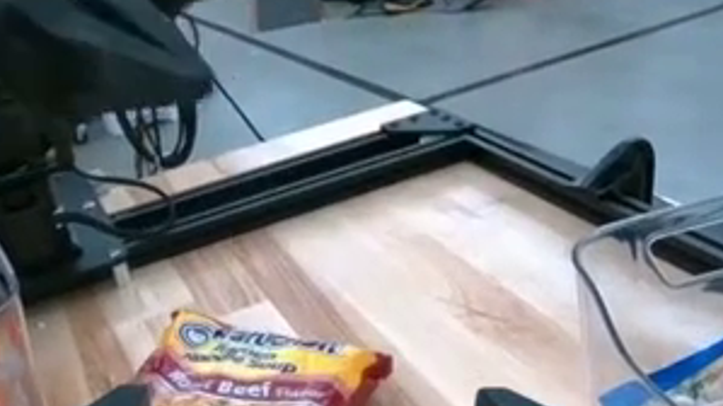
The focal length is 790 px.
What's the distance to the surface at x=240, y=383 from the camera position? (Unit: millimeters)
397
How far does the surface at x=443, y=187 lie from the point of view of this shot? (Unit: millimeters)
683
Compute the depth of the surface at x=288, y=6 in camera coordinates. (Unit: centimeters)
532.3
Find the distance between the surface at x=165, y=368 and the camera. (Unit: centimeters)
42.0
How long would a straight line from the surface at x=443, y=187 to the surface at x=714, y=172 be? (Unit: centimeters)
224.4
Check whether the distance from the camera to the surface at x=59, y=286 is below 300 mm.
No
